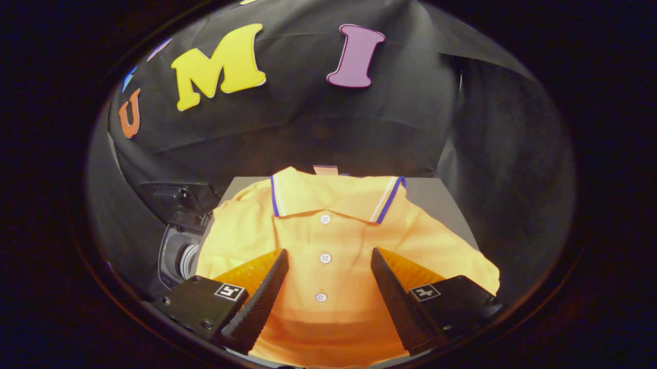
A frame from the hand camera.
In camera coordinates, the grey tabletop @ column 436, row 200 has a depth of 23.7 cm.
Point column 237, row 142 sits 54.0 cm from the camera.
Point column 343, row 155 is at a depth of 64.5 cm.
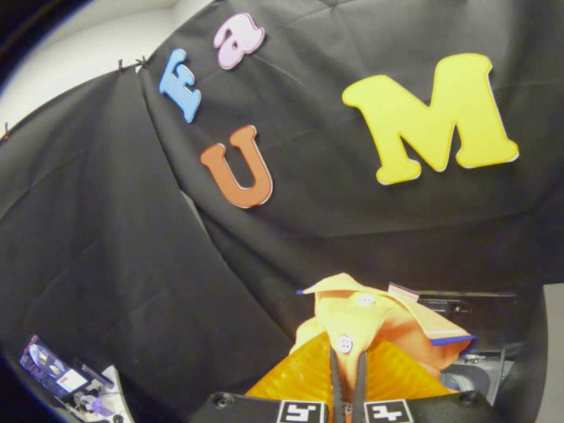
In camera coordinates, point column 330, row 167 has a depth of 71.4 cm.
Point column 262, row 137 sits 80.1 cm from the camera.
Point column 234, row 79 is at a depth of 74.2 cm.
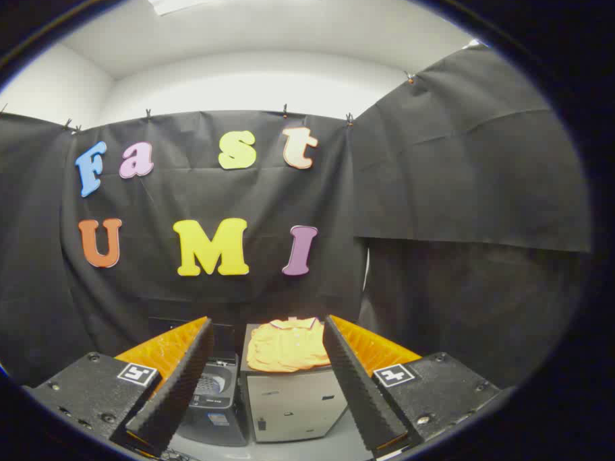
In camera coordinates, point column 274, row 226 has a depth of 110.3 cm.
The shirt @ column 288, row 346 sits 58.7 cm from the camera.
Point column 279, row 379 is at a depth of 51.3 cm.
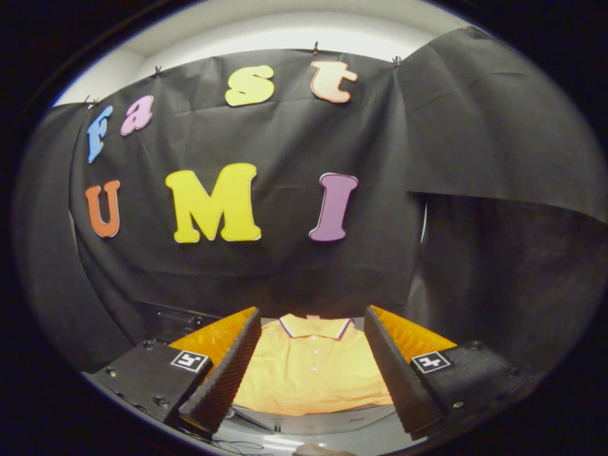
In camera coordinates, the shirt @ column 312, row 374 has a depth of 28.1 cm.
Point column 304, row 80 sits 63.9 cm from the camera.
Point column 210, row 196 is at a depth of 72.2 cm.
